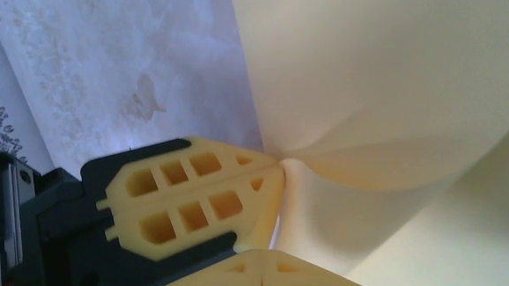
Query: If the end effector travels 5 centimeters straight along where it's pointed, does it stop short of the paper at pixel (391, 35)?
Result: No
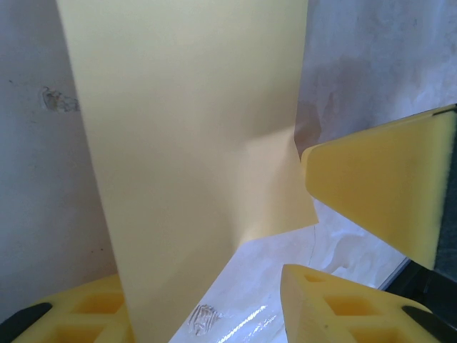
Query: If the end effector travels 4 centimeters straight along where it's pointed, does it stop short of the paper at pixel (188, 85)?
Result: No
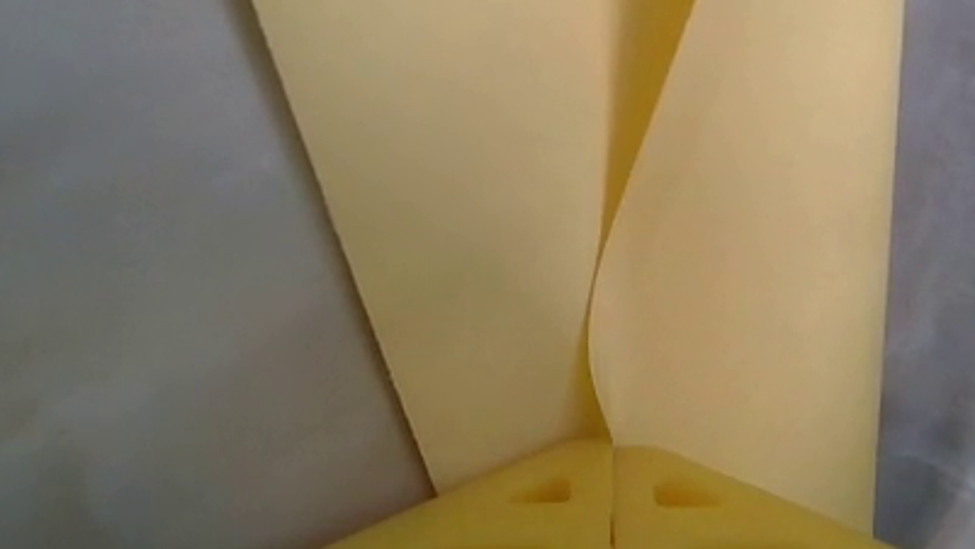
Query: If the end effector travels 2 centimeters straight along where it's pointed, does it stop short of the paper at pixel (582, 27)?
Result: No
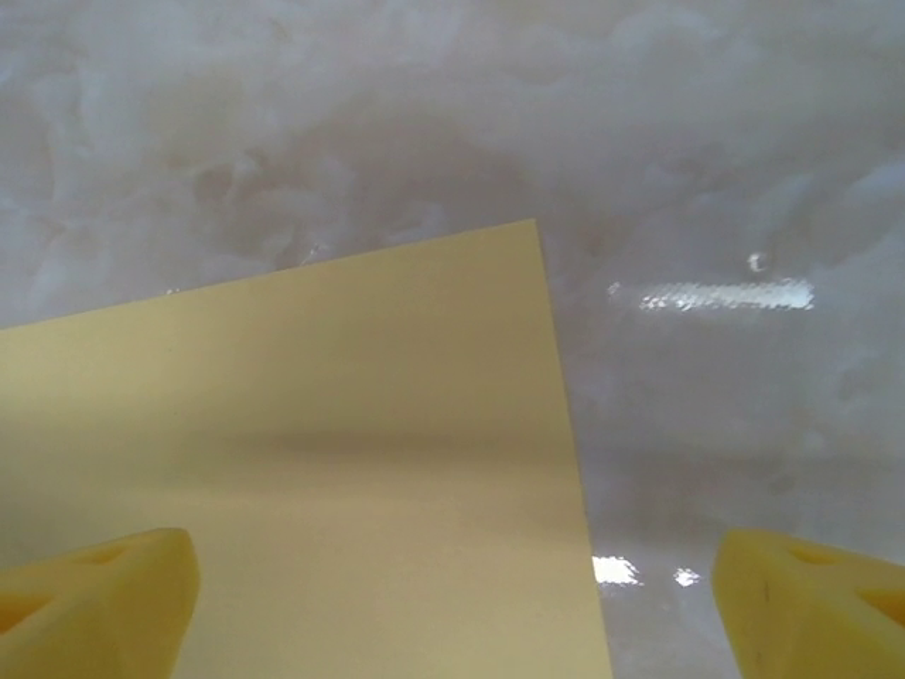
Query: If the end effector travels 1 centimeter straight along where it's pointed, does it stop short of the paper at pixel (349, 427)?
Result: Yes
